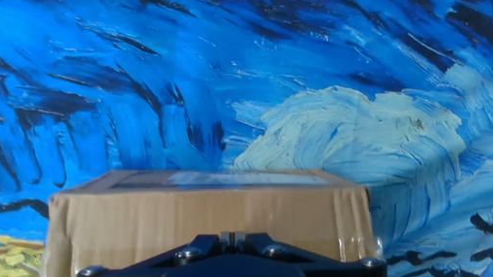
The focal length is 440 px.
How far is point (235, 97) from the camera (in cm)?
43.2
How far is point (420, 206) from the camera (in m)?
0.433
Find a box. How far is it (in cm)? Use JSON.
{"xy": [133, 214], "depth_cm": 28.5}
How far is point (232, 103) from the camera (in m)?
0.432
